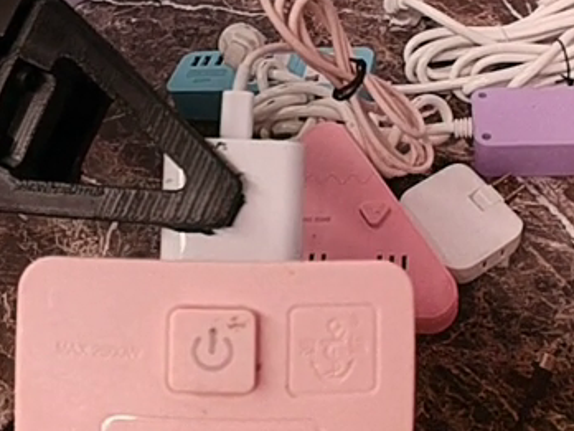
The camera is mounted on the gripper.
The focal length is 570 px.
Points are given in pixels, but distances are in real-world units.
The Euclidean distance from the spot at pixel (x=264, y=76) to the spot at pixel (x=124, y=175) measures 13.6 cm.
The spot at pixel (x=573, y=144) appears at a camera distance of 30.4 cm.
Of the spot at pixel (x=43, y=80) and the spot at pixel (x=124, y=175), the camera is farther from the spot at pixel (x=124, y=175).
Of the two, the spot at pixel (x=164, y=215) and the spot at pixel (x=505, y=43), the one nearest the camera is the spot at pixel (x=164, y=215).
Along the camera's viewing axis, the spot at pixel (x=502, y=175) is 33.8 cm out.
